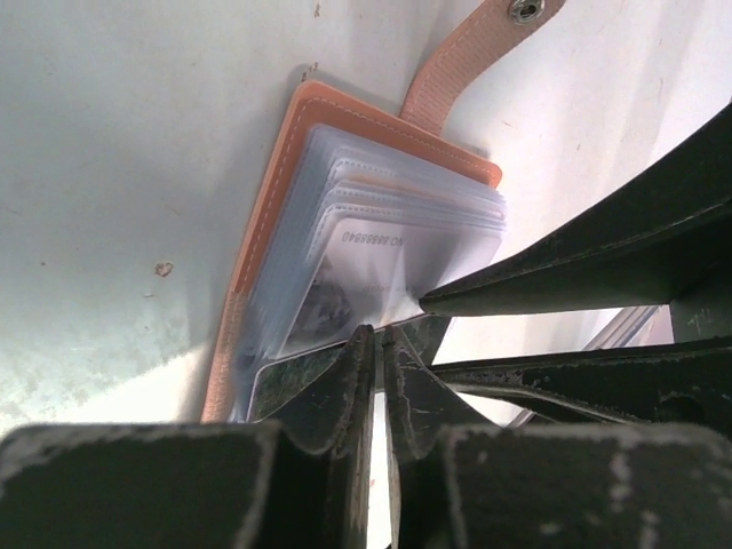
depth of point (421, 268): 6.0 in
point (634, 418) distance from viewpoint: 4.0 in
point (650, 142) range from camera: 12.8 in
camera-to-point (528, 180) distance: 8.9 in
point (650, 142) ↔ point (402, 260) distance: 10.7 in
point (6, 230) camera range: 3.6 in
